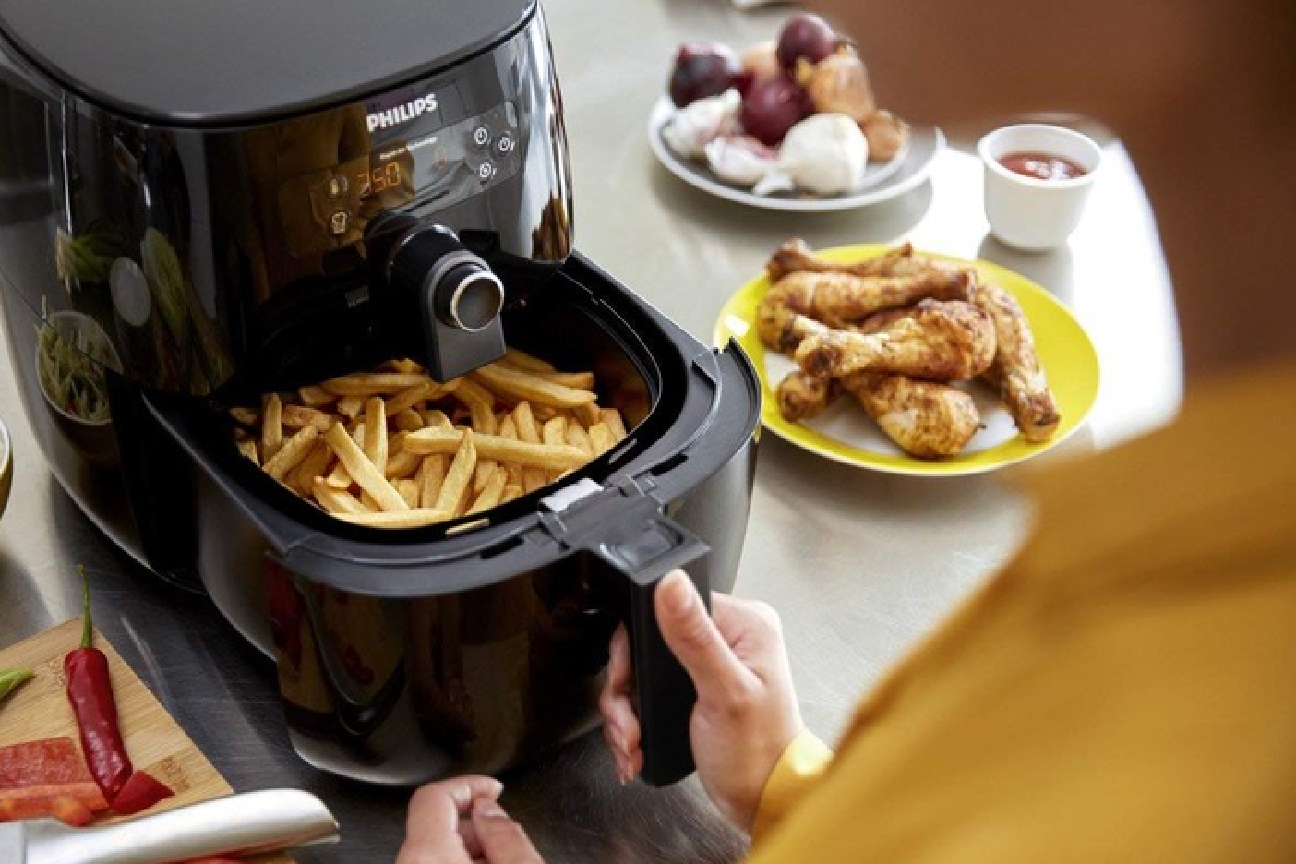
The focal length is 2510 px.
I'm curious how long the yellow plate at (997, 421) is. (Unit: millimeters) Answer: 212
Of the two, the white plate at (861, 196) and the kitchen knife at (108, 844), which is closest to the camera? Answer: kitchen knife
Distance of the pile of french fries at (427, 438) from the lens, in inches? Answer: 46.5
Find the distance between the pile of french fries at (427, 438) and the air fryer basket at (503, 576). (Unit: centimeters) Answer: 12.7
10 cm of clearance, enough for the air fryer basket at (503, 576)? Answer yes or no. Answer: No.
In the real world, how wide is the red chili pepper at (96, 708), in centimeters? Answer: 2.0
